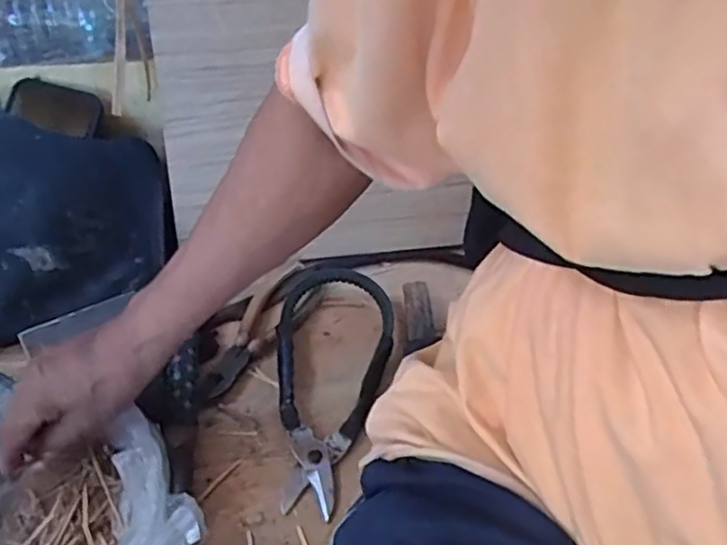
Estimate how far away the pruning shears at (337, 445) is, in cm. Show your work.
Opposite edges: (329, 267), (329, 522)
Physical size across the line of sight: about 20.6 cm
Apparent size = 522 - 267 = 255 px
Focal length: about 670 px
Depth = focal length * physical size / apparent size = 670 * 20.6 / 255 = 54.1 cm
